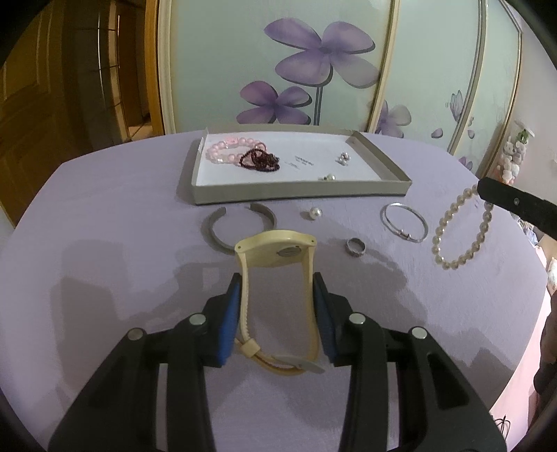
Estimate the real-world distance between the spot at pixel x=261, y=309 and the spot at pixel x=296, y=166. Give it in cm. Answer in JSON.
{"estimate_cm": 21.4}
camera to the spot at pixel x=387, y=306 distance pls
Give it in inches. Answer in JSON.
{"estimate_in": 6.3}
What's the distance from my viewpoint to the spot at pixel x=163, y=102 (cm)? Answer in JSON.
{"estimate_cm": 54.8}
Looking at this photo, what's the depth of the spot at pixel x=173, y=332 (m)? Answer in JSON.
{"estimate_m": 0.066}
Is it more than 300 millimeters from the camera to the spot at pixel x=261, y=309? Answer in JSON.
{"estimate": false}
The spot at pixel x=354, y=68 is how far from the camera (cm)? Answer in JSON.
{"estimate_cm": 61.0}
